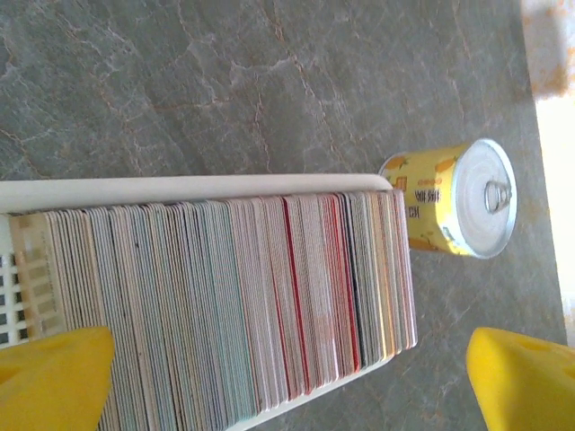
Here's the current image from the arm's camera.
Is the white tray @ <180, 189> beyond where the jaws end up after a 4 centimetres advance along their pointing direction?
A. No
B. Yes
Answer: B
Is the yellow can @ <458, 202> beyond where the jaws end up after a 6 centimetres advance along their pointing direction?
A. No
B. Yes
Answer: B
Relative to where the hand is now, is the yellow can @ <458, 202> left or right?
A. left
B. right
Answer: B
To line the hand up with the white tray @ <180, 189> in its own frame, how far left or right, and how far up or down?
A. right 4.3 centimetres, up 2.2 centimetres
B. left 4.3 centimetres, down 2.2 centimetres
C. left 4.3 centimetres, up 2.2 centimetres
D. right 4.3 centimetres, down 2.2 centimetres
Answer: C
